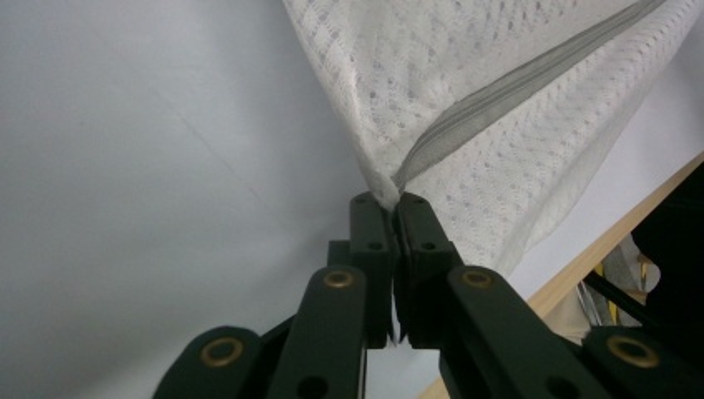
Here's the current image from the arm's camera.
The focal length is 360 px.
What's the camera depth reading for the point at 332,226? 5.6 inches
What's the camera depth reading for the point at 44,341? 3.9 inches
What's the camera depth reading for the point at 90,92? 4.2 inches
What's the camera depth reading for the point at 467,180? 6.2 inches
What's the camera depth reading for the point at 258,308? 5.0 inches
